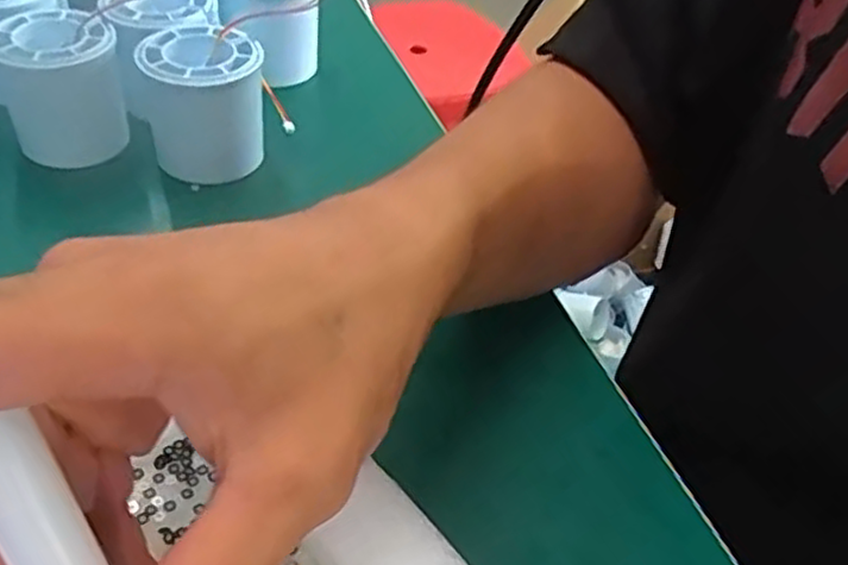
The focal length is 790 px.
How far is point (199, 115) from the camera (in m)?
0.340
